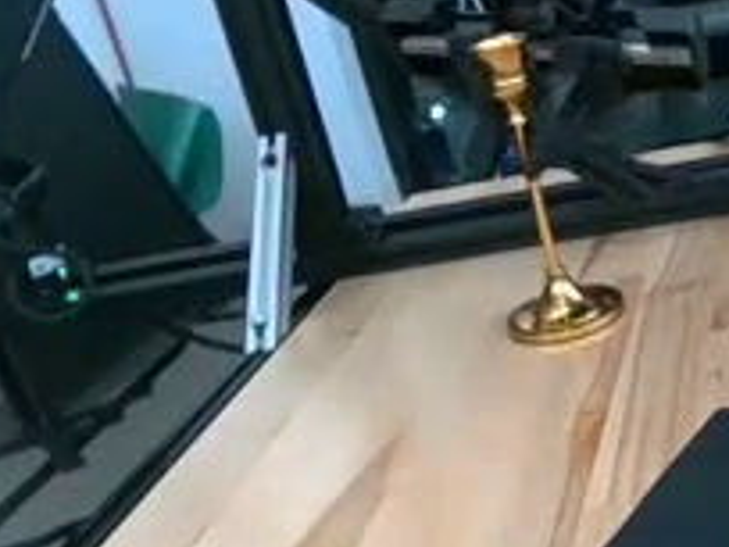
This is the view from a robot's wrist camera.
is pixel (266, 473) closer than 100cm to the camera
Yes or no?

yes

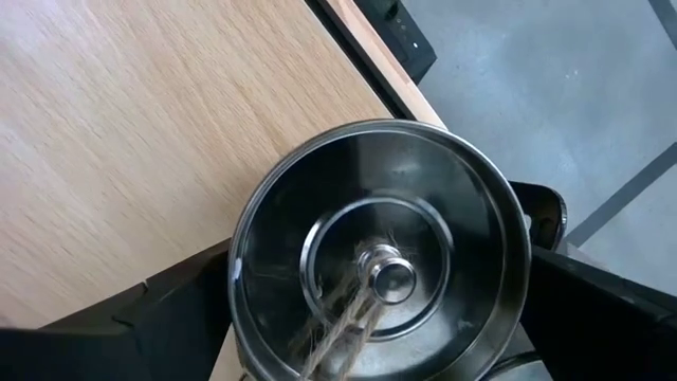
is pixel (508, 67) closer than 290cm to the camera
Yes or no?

yes

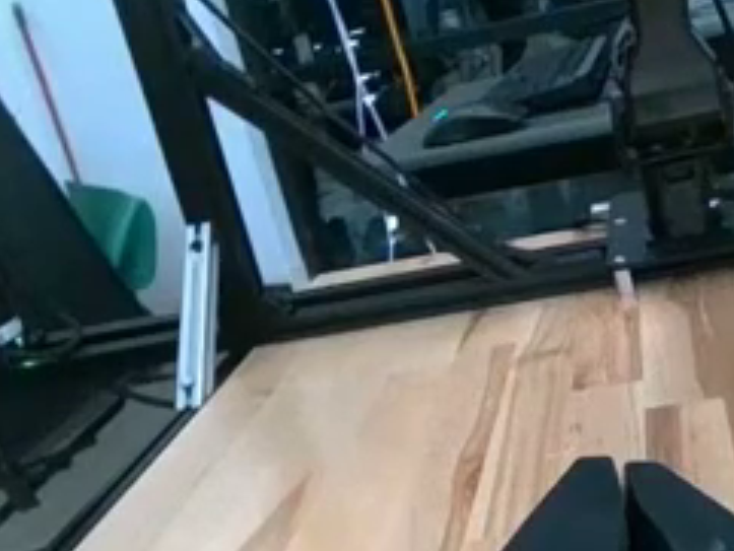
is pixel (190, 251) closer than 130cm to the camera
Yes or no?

yes

